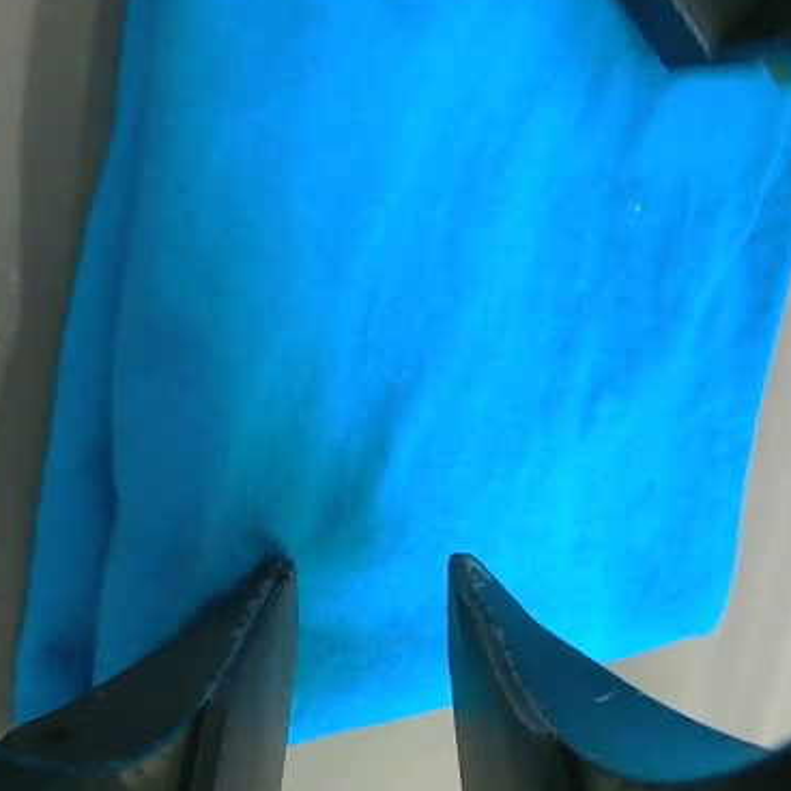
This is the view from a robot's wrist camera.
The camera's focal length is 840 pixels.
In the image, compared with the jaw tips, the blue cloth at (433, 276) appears higher.
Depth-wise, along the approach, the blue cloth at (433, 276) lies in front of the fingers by 4.1 centimeters.
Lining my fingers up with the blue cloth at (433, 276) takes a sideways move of 1.1 centimeters to the right.
